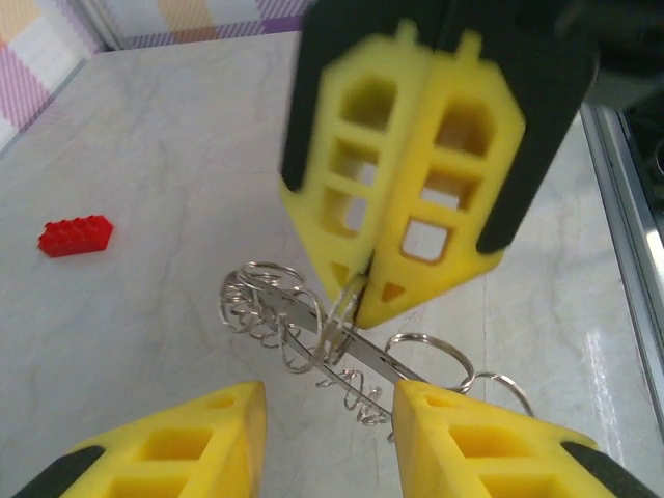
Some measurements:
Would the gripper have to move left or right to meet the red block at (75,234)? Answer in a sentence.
Relative to my fingers, the red block at (75,234) is on my left.

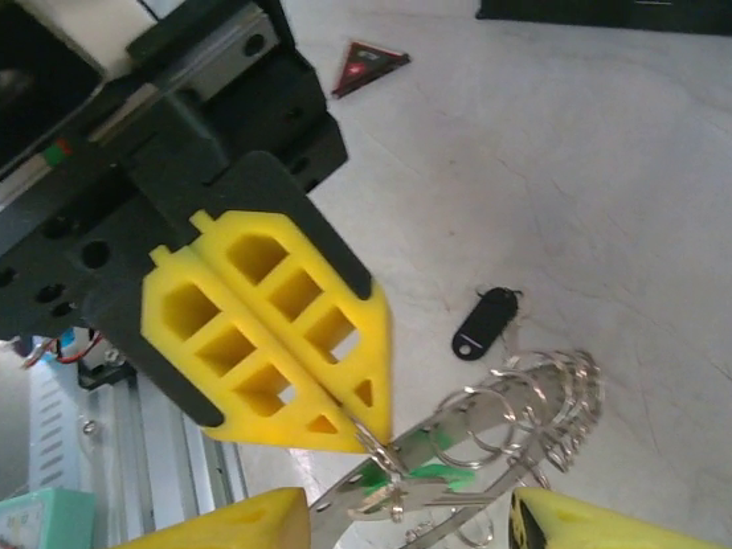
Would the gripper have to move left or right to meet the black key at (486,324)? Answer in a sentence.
Relative to my fingers, the black key at (486,324) is on my right.

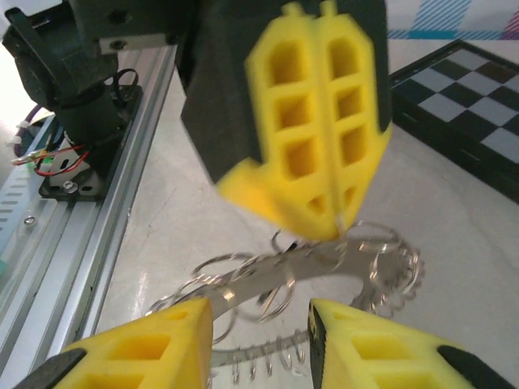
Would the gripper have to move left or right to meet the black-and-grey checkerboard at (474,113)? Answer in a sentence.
Relative to my fingers, the black-and-grey checkerboard at (474,113) is on my right.

